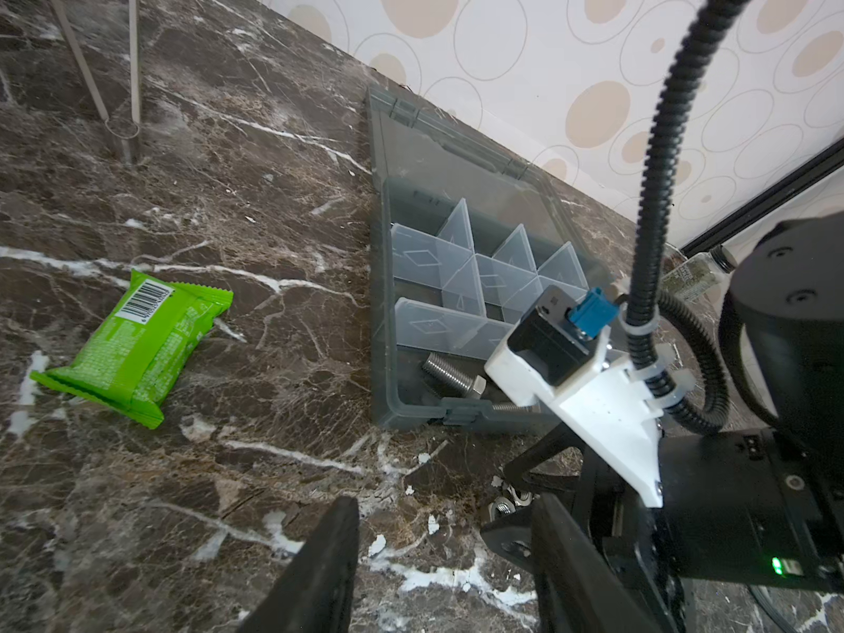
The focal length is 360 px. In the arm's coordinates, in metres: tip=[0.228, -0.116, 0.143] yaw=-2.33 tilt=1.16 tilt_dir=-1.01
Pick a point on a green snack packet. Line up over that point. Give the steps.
Green snack packet: pixel (142, 346)
Where the gripper would land: (308, 558)
Gap right in the picture: about -0.105 m
Gap up in the picture: about 0.081 m
Picture right, in the arm's axes = (cos(yaw), sin(yaw)) = (cos(-2.33), sin(-2.33)) = (-0.688, -0.725)
Picture up, in the arm's axes = (-sin(yaw), cos(yaw)) = (0.725, -0.688)
Move = gap right * picture right + gap up * picture up = -0.105 * (-0.688, -0.725) + 0.081 * (0.725, -0.688) = (0.131, 0.020) m
Target = tip + move = (0.228, -0.116) + (0.131, 0.020) = (0.359, -0.096) m
Length of the move = sqrt(0.131^2 + 0.020^2) = 0.133 m
Lined up to begin with (within 0.02 m)? 0.133 >= 0.02, so no
